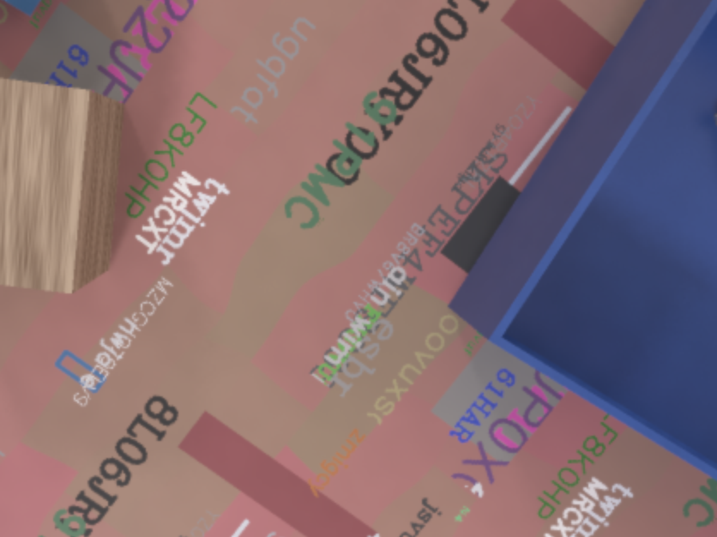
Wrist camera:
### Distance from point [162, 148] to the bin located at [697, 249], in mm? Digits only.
160

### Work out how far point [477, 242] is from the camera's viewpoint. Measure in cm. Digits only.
26.3

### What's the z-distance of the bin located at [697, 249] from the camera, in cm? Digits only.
26.7

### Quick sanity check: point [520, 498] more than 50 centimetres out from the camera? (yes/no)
no

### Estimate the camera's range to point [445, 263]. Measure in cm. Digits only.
26.3

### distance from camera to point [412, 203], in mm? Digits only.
260

